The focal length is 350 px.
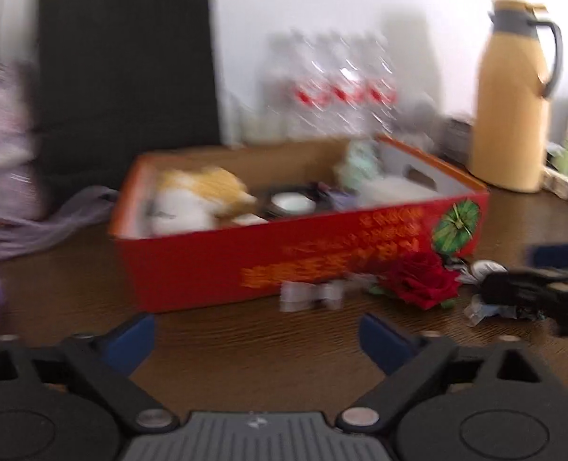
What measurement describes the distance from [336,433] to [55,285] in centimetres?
34.2

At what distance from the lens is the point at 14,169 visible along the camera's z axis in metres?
0.394

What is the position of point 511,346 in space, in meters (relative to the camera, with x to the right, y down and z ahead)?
(0.064, 0.032, 0.080)

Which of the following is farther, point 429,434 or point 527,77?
point 527,77

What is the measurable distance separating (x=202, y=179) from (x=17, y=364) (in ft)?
1.106

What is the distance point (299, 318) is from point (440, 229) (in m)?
0.151

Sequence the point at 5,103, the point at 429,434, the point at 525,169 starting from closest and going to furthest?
the point at 429,434, the point at 5,103, the point at 525,169

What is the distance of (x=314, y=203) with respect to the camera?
419 mm

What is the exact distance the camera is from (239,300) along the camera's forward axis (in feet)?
0.915

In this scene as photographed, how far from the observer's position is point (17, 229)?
38.7 cm

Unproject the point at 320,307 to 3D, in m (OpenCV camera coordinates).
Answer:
(0.029, 0.061, 0.272)

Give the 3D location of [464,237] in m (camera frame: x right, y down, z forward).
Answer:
(0.176, 0.007, 0.311)

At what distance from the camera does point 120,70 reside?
390mm

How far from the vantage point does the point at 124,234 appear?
0.803 ft

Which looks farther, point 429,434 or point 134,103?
point 134,103

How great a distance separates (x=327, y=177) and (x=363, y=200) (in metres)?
0.118

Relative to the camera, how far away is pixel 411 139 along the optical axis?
0.585 m

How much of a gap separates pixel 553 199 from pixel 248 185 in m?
0.498

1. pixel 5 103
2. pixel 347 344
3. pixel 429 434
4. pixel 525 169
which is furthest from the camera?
pixel 525 169

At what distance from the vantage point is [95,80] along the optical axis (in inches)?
15.19

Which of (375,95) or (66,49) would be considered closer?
(66,49)

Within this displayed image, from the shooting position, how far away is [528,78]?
0.404m

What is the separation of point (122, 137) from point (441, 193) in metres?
0.405
